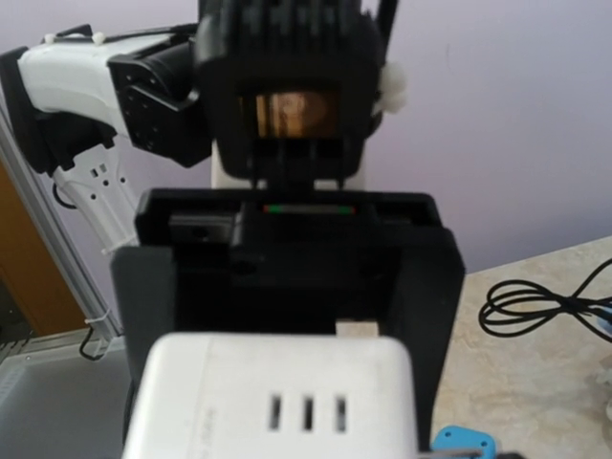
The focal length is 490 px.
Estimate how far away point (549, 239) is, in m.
0.689
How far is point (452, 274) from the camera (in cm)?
13.5
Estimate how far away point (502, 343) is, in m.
0.531
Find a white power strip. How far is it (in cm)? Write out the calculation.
Position in the image: (222, 396)
Edges: (138, 396), (412, 396)
Size in the image = 412 − 138 = 274 px
Actual size ≈ 5.7 cm
Depth = focal length × actual size ÷ size in the image = 490 × 5.7 ÷ 274 = 10.2 cm
